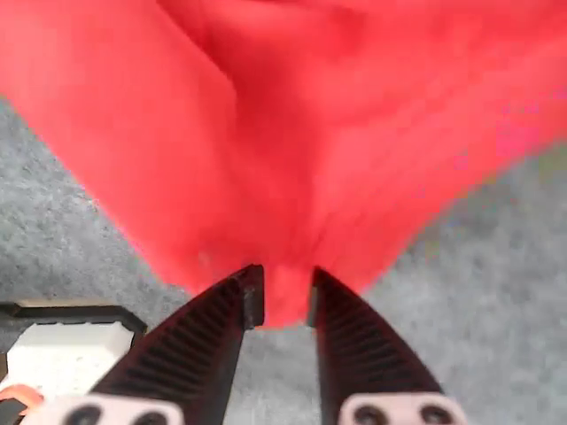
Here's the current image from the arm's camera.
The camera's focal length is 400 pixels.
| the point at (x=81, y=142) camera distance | 13 centimeters |
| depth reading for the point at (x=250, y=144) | 13 centimeters |
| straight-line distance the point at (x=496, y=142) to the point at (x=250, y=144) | 8 centimeters |
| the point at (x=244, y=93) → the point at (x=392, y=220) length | 6 centimeters |
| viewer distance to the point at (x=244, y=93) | 12 centimeters |
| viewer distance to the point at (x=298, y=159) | 13 centimeters |
